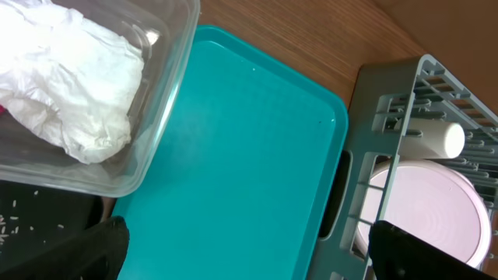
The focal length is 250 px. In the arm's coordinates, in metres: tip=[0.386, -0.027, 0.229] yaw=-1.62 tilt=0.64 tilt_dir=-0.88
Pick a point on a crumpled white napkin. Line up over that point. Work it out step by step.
Crumpled white napkin: at (78, 86)
Spot straight below the gripper: (155, 161)
Offset right in the picture ≈ -0.073 m
Offset up in the picture ≈ 0.078 m
Picture right, in the arm's axes = (cos(yaw), sin(yaw)) = (cos(-1.62), sin(-1.62)) = (-0.049, -0.999)
Picture up, in the arm's axes = (-sin(yaw), cos(yaw)) = (0.999, -0.049)
Move = offset right * picture right + offset up * picture up = -0.073 * (-0.049, -0.999) + 0.078 * (0.999, -0.049) = (0.081, 0.069) m
Goal = tip + move = (0.386, -0.027) + (0.081, 0.069) = (0.467, 0.042) m
Length of the move = sqrt(0.081^2 + 0.069^2) = 0.106 m
Lined up already (within 0.02 m)? 0.106 >= 0.02, so no
